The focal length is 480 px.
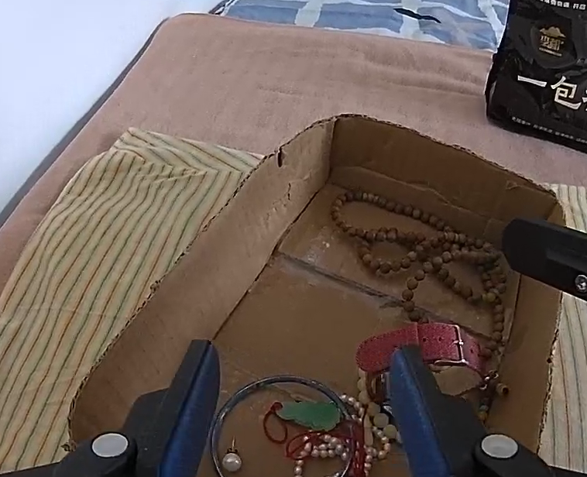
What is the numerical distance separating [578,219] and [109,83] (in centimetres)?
47.7

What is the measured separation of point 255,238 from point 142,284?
78 millimetres

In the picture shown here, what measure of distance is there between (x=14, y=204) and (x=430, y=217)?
334mm

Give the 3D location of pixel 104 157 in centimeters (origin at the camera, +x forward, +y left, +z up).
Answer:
(36.5, 15.4, 6.6)

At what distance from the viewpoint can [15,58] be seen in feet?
1.058

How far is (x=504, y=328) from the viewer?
263 millimetres

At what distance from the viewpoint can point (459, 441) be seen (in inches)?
2.96

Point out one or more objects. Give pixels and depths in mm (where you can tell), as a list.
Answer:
- pink-red textured watch strap (427, 342)
- single pearl earring (230, 461): 209 mm
- shallow open brown cardboard box (176, 280): 220 mm
- thin blue wire bangle (228, 409)
- red cord (356, 454)
- yellow striped cloth (51, 272): 288 mm

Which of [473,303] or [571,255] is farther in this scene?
[473,303]

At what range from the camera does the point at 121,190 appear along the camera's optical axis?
1.146 feet

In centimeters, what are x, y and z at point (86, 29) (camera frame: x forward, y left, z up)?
(40.6, 20.4, 20.5)

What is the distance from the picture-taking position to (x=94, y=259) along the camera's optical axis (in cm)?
29.7

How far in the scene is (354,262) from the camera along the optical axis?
29.5cm

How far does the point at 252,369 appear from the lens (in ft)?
0.808

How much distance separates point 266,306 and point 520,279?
0.537 feet

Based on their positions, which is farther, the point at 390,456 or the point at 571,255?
the point at 390,456

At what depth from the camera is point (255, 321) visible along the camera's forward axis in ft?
0.880

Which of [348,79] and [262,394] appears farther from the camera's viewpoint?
[348,79]
